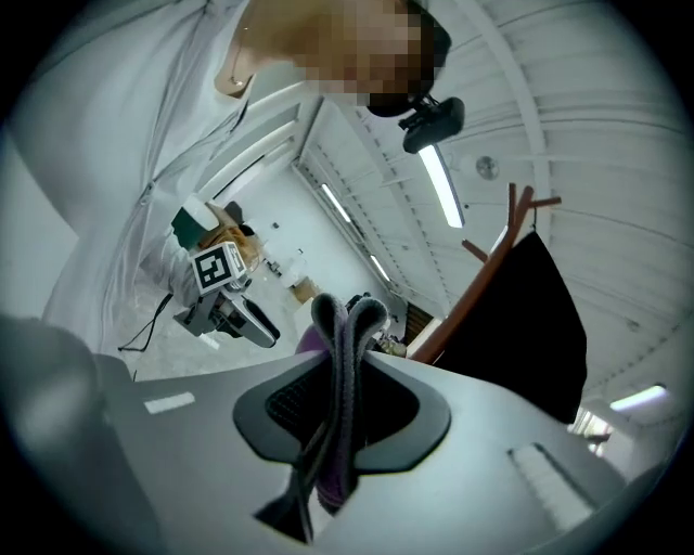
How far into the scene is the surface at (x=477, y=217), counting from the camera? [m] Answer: 1.54 meters.
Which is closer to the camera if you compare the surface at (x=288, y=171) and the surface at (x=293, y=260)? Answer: The surface at (x=288, y=171).
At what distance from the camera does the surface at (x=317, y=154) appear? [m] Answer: 3.15 meters.
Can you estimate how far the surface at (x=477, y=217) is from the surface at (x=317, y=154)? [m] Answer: 3.35 meters.
